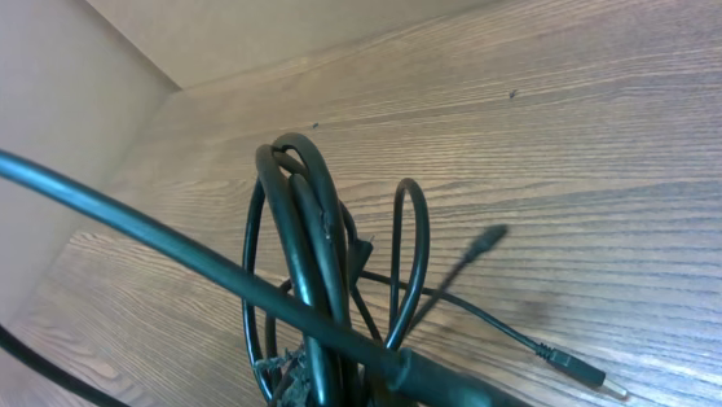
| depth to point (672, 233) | 10.6 inches |
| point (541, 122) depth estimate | 14.6 inches |
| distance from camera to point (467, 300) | 12.6 inches |
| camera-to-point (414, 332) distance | 13.0 inches |
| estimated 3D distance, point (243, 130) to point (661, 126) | 22.0 inches |
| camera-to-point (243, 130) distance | 26.9 inches |
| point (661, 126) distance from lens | 12.2 inches |
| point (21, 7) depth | 31.4 inches |
